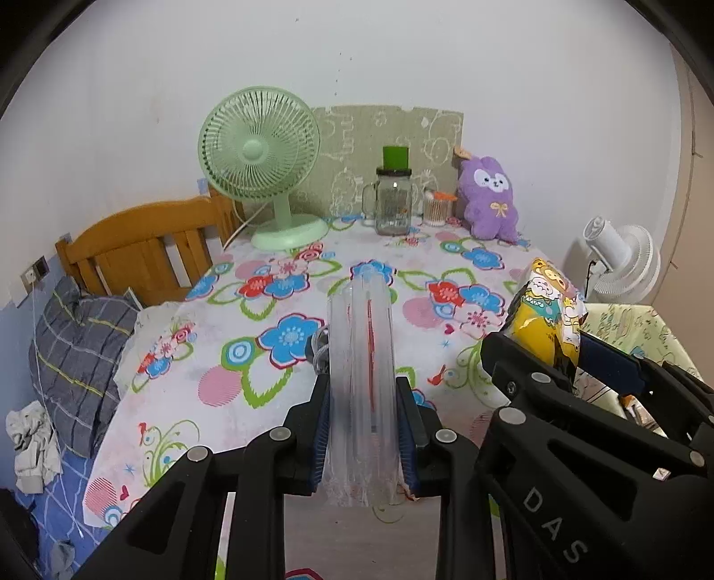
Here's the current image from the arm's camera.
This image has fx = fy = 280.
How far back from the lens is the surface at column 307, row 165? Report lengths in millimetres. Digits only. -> 418
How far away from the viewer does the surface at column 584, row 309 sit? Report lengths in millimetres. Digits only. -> 126
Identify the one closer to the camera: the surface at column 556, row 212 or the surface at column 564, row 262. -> surface at column 556, row 212
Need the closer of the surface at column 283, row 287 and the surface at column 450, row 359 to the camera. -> surface at column 450, row 359
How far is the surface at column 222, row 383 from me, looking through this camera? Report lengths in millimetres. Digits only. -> 271
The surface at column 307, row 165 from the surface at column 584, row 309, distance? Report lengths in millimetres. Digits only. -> 446
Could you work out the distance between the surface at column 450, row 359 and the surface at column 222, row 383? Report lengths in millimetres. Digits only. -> 256
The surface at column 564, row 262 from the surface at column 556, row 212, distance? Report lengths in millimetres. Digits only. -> 197
